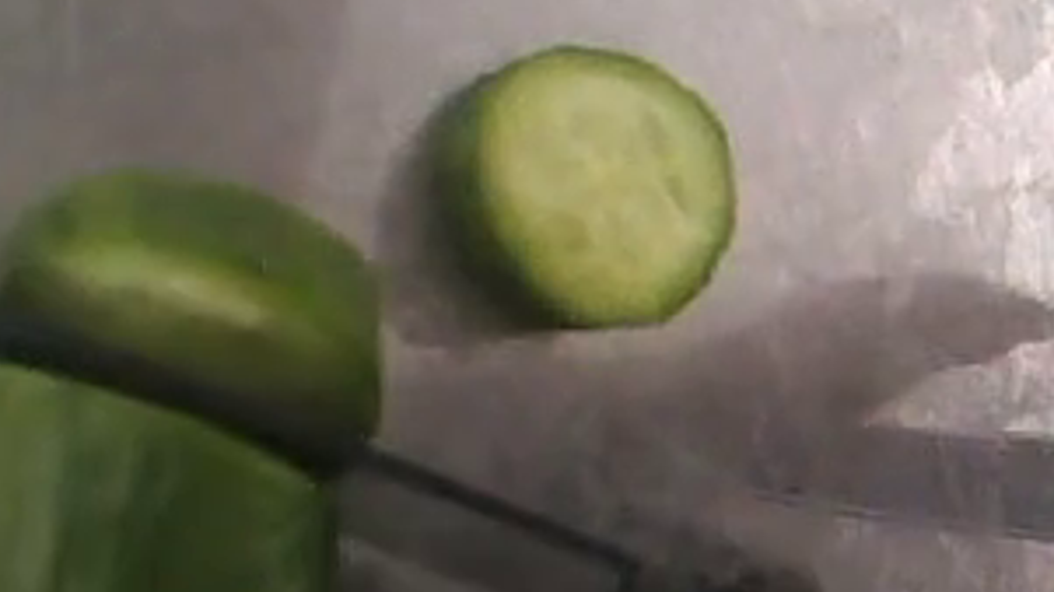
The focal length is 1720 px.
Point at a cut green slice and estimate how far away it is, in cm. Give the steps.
Location: (586, 166)
Edge pixels: (446, 187), (733, 187)
Size in pixels = 733 - 446 = 287 px
Physical size ≈ 2.1 cm
Distance from the camera = focal length × physical size / size in pixels = 1720 × 2.1 / 287 = 12.6 cm
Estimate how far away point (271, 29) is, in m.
0.118
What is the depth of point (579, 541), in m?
0.125
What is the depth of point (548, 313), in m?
0.125
